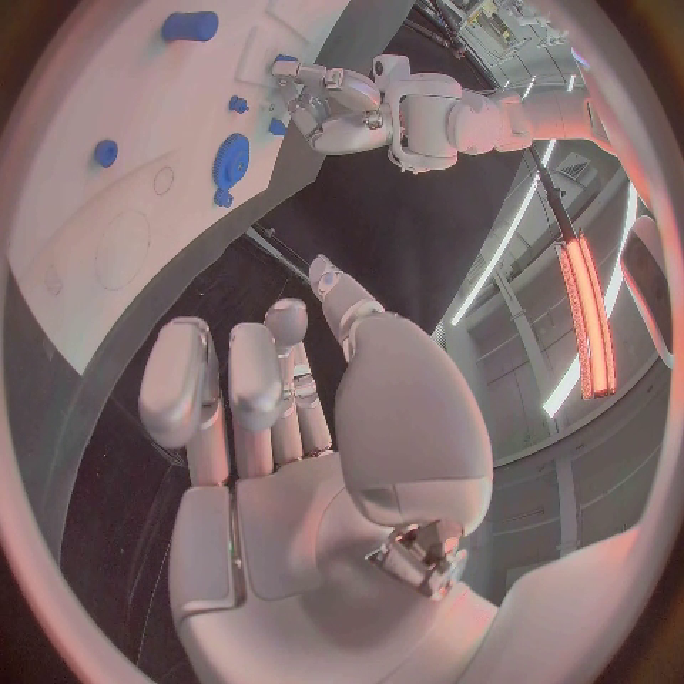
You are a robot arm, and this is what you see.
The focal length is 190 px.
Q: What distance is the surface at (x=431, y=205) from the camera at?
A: 91 cm
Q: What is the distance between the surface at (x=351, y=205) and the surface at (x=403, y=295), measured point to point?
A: 57 cm
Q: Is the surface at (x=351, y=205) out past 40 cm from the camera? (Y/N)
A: Y
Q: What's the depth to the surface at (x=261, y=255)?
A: 81 cm
